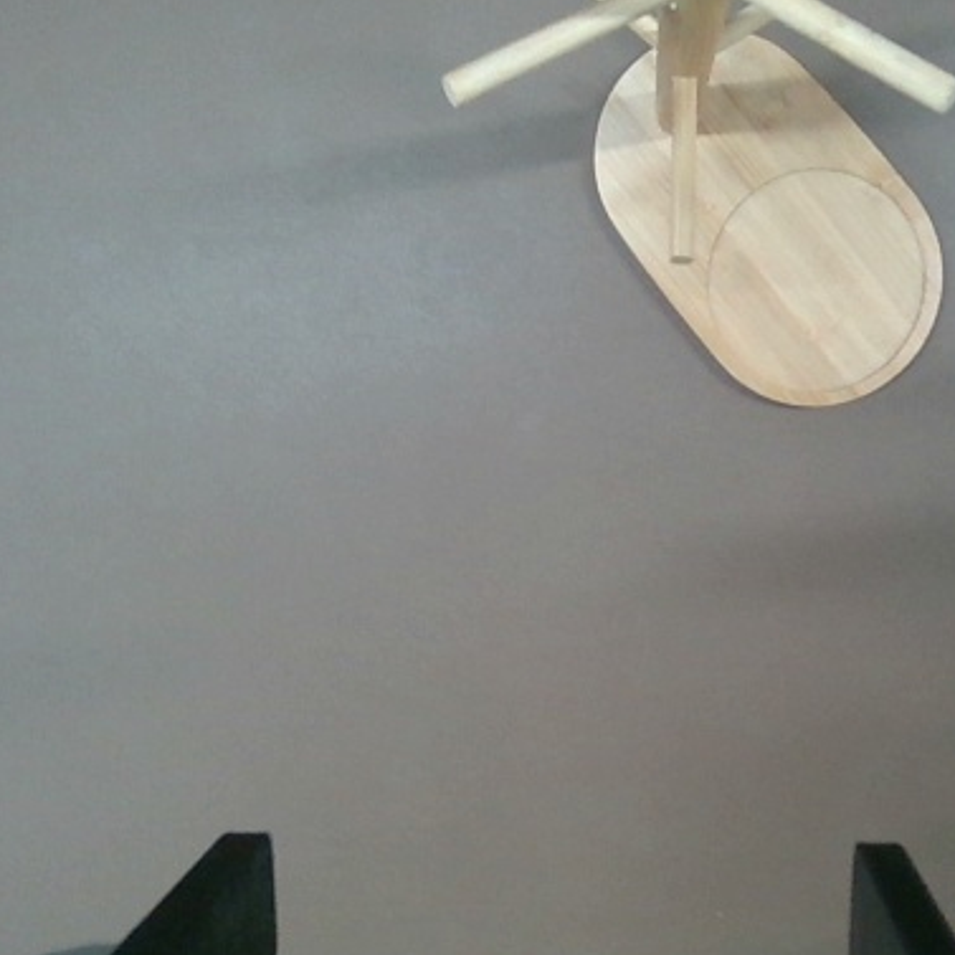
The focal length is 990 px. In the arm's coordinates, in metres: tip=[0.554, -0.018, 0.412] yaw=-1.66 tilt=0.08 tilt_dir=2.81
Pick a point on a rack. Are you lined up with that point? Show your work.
Rack: pixel (809, 264)
Spot straight below the gripper: (622, 514)
Error right in the image ≈ 0.105 m
Error up in the image ≈ 0.140 m
Image right, in the arm's axes = (cos(yaw), sin(yaw)) = (cos(-1.66), sin(-1.66)) = (-0.089, -0.996)
Image up, in the arm's axes = (-sin(yaw), cos(yaw)) = (0.996, -0.089)
Move = error right × image right + error up × image up = 0.105 × (-0.089, -0.996) + 0.140 × (0.996, -0.089) = (0.130, -0.117) m
New position = tip + move = (0.554, -0.018) + (0.130, -0.117) = (0.684, -0.135) m
Distance to move = √(0.130² + (-0.117)²) = 0.175 m
Lined up (within 0.02 m)? 0.175 ≥ 0.02, so no
